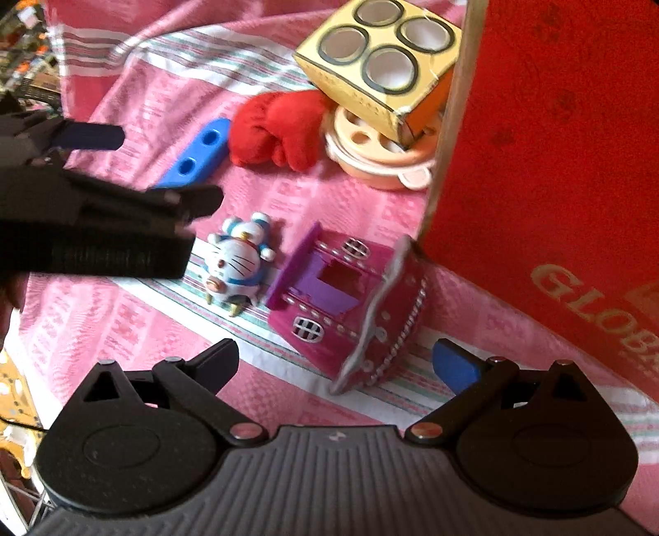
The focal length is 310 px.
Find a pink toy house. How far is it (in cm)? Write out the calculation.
Pixel: (346, 300)
Endpoints: (286, 263), (409, 338)
Apparent span = √((409 − 286)² + (338 − 263)²) = 144 px
Physical span ≈ 10.5 cm
Distance = focal length × physical span / apparent span = 310 × 10.5 / 144 = 22.6 cm
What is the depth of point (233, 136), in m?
0.265
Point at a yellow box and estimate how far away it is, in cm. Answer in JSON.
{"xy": [383, 58], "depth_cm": 17.5}
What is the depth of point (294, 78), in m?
0.319
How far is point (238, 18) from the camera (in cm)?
27.3
